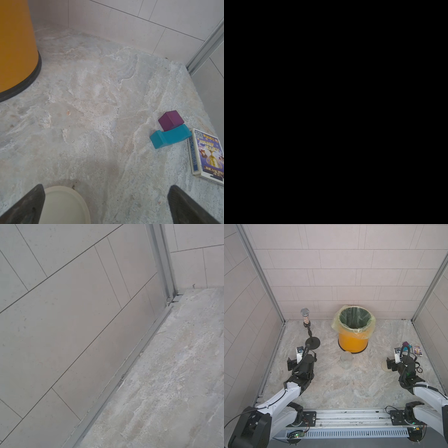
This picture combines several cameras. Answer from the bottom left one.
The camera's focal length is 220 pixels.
Estimate the distance from the camera to the point at [58, 369].
[1] 363 millimeters
[2] 574 millimeters
[1]

What's the depth to the point at [32, 291]?
[1] 335 millimeters
[2] 193 millimeters
[1]

Give me the depth of the point at [179, 338].
[1] 395 millimeters
[2] 788 millimeters
[1]

Along the optical axis, what's the offset from the point at [195, 431] to the point at [204, 367]?
[1] 73 millimeters
[2] 35 millimeters
[3] 50 millimeters
[1]

